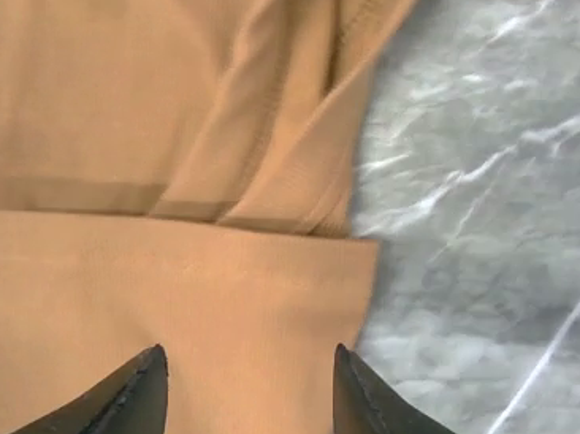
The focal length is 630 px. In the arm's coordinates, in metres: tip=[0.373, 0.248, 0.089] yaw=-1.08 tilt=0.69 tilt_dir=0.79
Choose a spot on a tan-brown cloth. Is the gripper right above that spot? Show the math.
Tan-brown cloth: at (92, 111)
Going straight down, the gripper lands at: (299, 304)
Gap right in the image ≈ -0.076 m
Gap up in the image ≈ 0.063 m
Image right, in the arm's axes = (cos(yaw), sin(yaw)) = (cos(-1.08), sin(-1.08)) = (0.471, -0.882)
Image up, in the arm's axes = (-sin(yaw), cos(yaw)) = (0.882, 0.471)
Move = gap right × image right + gap up × image up = -0.076 × (0.471, -0.882) + 0.063 × (0.882, 0.471) = (0.020, 0.097) m
Goal = tip + move = (0.373, 0.248) + (0.020, 0.097) = (0.393, 0.345) m
Distance to move = √(0.020² + 0.097²) = 0.099 m
Lined up (within 0.02 m)? 0.099 ≥ 0.02, so no
